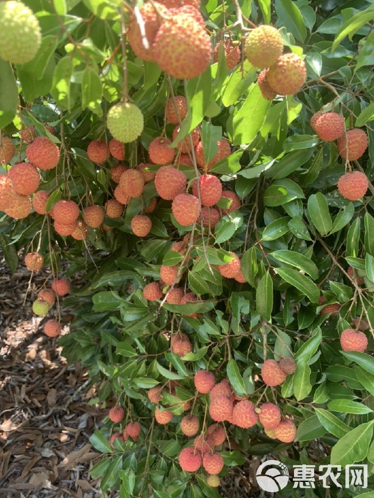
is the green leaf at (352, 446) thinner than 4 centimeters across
Yes.
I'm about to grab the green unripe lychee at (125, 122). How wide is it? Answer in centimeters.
Roughly 2.8 centimeters.
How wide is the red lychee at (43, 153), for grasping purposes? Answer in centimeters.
Roughly 3.1 centimeters.
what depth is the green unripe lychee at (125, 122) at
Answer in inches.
Roughly 18.0 inches.
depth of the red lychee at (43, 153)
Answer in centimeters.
Roughly 60.0 centimeters.
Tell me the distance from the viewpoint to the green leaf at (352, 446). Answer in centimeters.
Roughly 60.6 centimeters.
